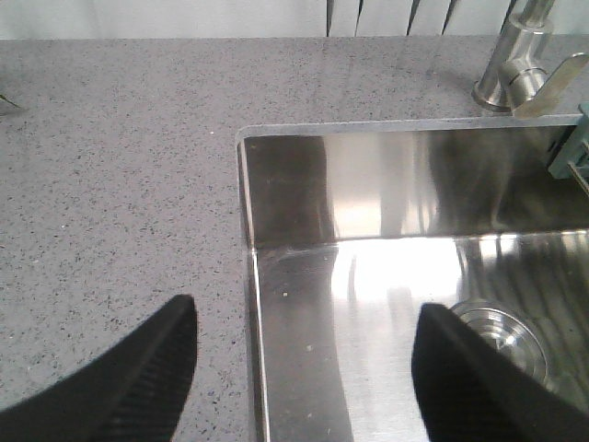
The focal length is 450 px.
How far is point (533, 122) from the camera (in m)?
0.486
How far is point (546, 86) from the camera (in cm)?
41.2
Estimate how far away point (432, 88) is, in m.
0.510
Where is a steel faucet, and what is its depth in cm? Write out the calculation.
Pixel: (516, 85)
Opposite edges: (499, 39), (565, 87)
Size in the image = sqrt((565 - 499)^2 + (87 - 39)^2) = 82 px
True size ≈ 8.2 cm
Distance = focal length * true size / size in the image = 450 * 8.2 / 82 = 45.0 cm
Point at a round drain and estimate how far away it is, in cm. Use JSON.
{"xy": [503, 331], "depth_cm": 53.3}
